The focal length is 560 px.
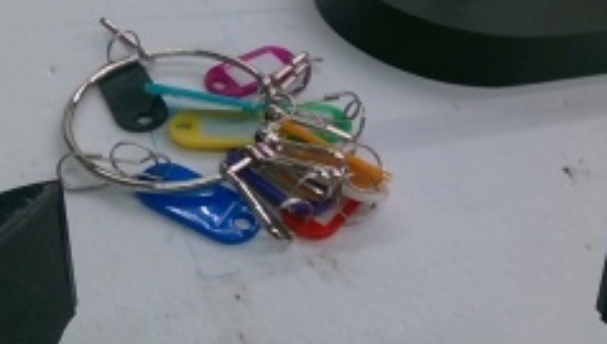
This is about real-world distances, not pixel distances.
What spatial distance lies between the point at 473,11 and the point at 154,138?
22.5 centimetres

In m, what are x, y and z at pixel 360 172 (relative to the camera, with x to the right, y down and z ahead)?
(0.020, 0.000, 0.198)

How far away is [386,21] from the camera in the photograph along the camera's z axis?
27.4cm

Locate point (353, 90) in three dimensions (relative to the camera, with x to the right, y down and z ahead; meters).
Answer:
(0.024, -0.039, 0.266)

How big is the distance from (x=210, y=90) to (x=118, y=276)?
4.06 inches

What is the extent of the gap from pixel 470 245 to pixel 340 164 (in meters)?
0.058

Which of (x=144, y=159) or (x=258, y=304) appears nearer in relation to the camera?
(x=258, y=304)

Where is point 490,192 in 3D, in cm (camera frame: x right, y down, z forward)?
(7.7, 0.8, 23.1)

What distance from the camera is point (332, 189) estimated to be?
193 mm

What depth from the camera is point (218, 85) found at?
251 millimetres

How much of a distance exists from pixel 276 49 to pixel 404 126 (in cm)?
7.3

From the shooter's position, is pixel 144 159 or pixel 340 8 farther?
pixel 340 8

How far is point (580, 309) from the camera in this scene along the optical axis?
0.638 feet

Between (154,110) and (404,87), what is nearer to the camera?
(154,110)

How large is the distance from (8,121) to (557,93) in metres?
0.264

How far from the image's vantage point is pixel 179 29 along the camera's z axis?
28.1 centimetres

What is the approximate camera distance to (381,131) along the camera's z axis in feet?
0.811

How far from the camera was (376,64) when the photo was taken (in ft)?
0.939

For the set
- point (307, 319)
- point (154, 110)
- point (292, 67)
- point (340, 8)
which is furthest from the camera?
point (340, 8)

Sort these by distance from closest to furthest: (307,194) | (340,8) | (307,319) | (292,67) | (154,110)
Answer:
1. (307,319)
2. (307,194)
3. (154,110)
4. (292,67)
5. (340,8)

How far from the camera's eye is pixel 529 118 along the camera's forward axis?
0.275 m

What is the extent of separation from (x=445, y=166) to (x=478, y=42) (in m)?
0.071

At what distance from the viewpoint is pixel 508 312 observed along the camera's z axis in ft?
0.618
